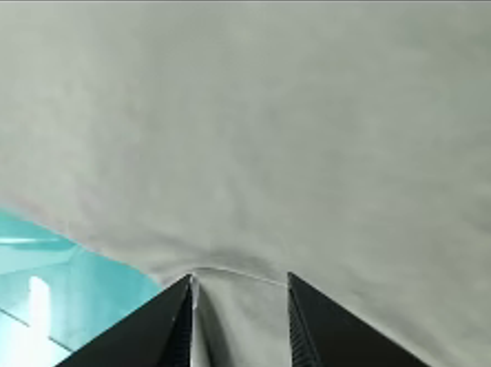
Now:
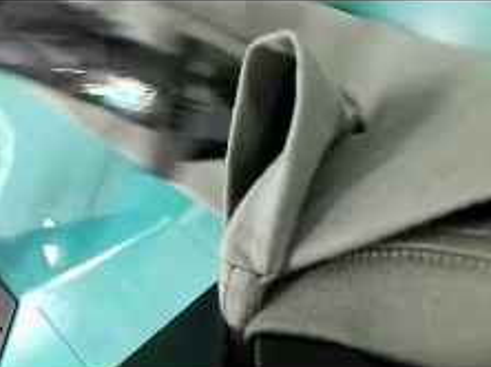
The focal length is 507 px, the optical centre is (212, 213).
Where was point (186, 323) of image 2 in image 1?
on the gripper
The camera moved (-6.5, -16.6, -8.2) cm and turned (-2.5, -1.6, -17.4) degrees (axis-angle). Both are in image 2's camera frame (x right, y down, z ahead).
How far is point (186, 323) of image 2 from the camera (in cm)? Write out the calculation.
In image 1: it moves with the camera, so can't triangulate
Estimated depth ≈ 12.5 cm
